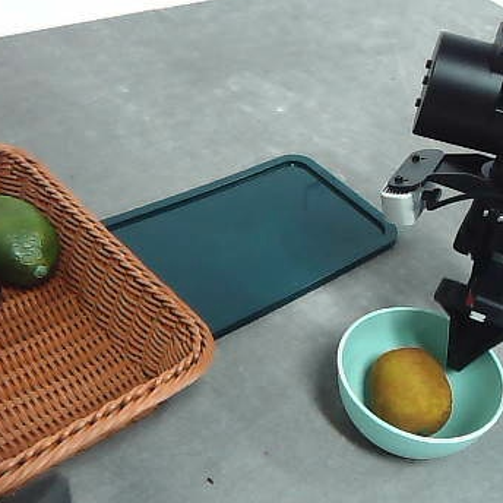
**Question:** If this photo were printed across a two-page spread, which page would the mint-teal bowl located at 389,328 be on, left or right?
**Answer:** right

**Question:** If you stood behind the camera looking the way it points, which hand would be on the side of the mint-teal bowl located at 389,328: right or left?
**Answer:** right

